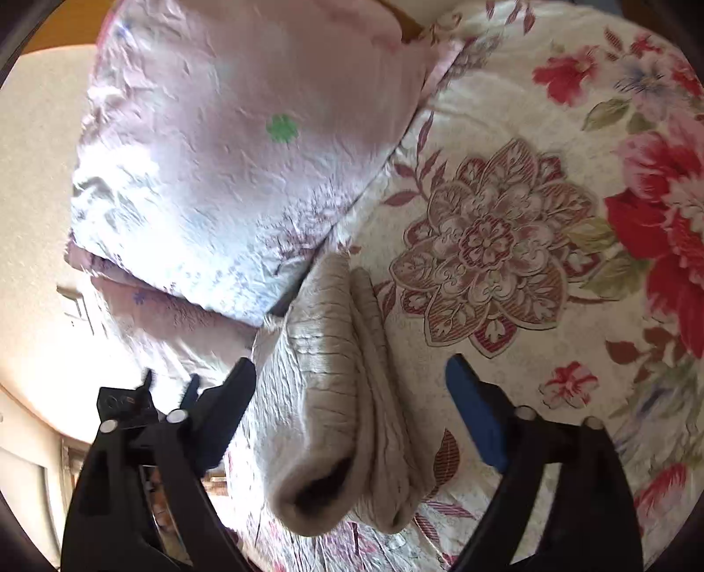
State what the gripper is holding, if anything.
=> Nothing
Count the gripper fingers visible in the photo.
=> Two
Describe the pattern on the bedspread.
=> It has red and pink flowers, leaves and a large mandala-like medallion on a cream background.
What is the depth value of point <472, 211> (cm)?
=> Looks like 15.8 cm.
Quick one: depth of point <239, 93> (cm)?
=> About 14.3 cm from the camera.
the depth at the floral bedspread near <493, 247> (cm)?
=> 14.1 cm, roughly.
What is the depth value of the cream knitted garment near <334, 395> (cm)?
=> Depth: 15.6 cm.
